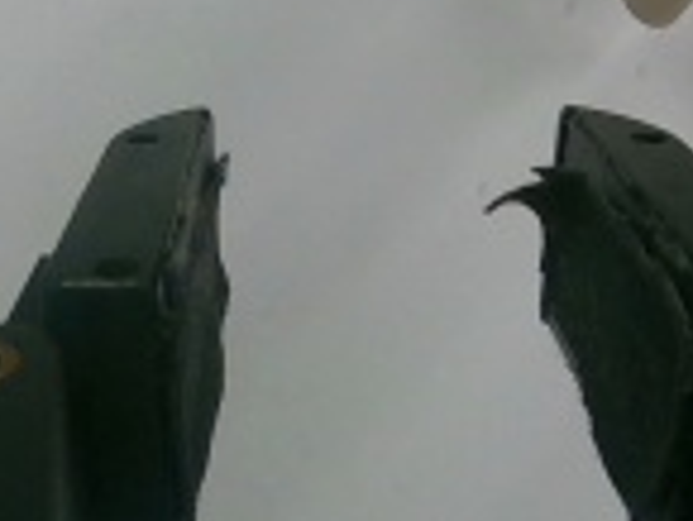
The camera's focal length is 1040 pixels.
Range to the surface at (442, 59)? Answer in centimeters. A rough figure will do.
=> About 24 cm.
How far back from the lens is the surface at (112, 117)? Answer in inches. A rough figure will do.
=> I'd say 9 in.
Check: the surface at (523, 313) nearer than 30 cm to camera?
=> Yep
